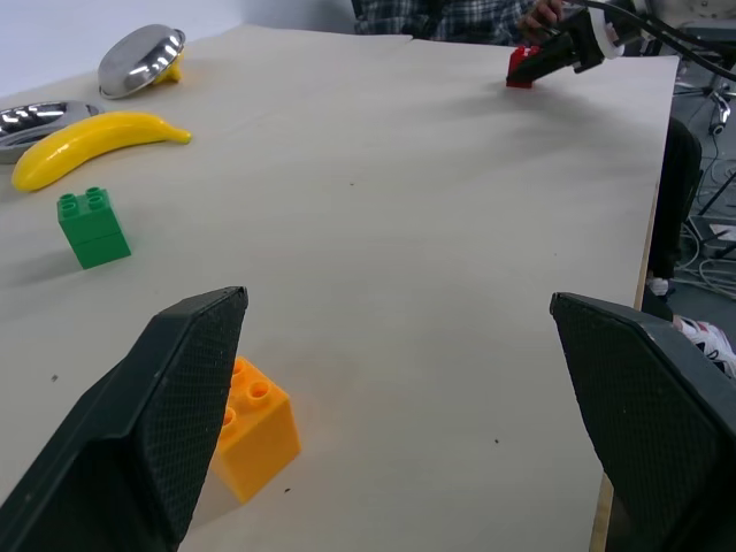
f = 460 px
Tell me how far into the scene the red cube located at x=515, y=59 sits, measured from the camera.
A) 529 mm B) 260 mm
A
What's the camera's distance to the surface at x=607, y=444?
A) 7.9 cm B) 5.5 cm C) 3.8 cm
A
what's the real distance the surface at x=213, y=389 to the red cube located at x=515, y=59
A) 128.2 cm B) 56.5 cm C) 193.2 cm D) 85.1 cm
B
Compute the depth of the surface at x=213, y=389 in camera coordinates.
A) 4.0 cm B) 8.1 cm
B
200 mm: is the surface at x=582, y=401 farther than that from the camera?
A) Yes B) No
B
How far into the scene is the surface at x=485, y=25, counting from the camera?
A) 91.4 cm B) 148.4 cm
A
